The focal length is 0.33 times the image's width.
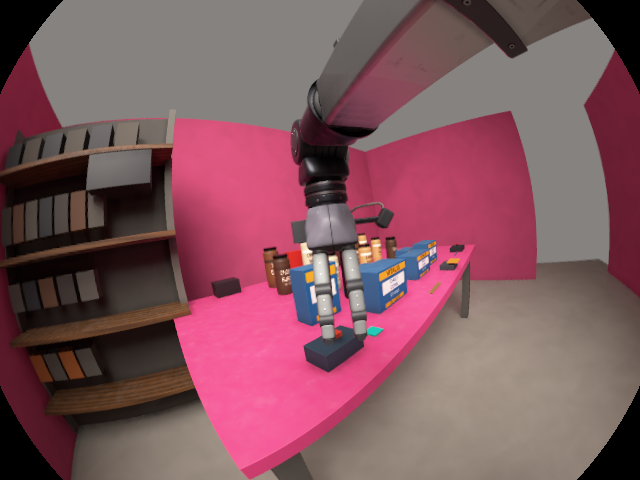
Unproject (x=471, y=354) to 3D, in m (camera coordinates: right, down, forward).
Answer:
(1.216, 0.919, 1.219)

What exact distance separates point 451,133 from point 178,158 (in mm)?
3861

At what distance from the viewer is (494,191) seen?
2386mm

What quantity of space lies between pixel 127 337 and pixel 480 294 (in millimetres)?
3668

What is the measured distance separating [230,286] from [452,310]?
234.4cm

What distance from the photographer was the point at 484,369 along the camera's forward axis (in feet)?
3.268

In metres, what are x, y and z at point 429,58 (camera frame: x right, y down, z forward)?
(0.068, -0.112, 0.084)

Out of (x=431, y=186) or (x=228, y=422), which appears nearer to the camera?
(x=228, y=422)

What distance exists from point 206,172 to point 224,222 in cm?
58.9

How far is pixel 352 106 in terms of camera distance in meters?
0.150

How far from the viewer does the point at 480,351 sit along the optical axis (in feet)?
3.955

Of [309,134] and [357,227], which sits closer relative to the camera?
[309,134]

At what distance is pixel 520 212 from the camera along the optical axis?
6.929ft

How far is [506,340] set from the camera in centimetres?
117.5

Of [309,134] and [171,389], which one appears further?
[171,389]

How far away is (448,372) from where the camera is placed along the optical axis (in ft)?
3.705

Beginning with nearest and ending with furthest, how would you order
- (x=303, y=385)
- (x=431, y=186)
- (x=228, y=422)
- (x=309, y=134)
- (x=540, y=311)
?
(x=309, y=134) < (x=228, y=422) < (x=303, y=385) < (x=540, y=311) < (x=431, y=186)

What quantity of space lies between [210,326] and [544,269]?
14.934 ft

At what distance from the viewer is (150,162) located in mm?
840

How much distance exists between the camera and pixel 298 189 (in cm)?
282.0

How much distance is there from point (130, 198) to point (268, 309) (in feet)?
3.683

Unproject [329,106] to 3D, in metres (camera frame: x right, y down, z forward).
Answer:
(0.008, -0.118, 0.162)

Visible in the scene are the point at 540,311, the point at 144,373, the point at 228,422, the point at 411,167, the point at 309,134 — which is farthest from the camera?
the point at 411,167
